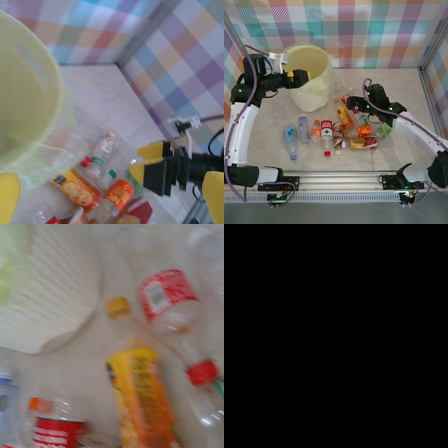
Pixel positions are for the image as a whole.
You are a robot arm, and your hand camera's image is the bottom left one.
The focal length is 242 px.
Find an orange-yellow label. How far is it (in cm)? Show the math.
Pixel: (142, 410)
Edges: (118, 416), (168, 405)
Size in pixels = √((168 − 118)² + (416 − 405)²) = 51 px
Real size ≈ 5.3 cm
Distance from the camera = focal length × real size / size in pixels = 242 × 5.3 / 51 = 25.1 cm
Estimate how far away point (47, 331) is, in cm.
32.7
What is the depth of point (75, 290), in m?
0.32
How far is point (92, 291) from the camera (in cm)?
35.1
